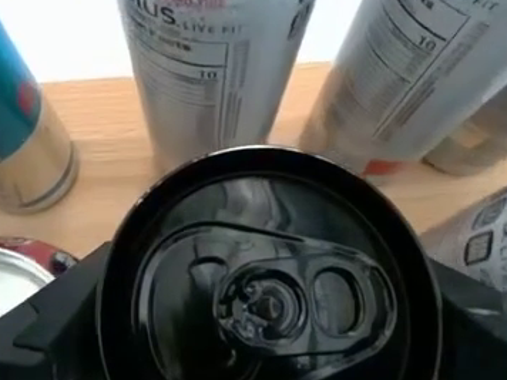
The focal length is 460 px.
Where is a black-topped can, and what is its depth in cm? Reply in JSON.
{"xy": [268, 313], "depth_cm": 7.6}
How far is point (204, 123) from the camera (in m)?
0.152
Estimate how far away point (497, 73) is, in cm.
13.1
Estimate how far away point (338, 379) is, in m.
0.074
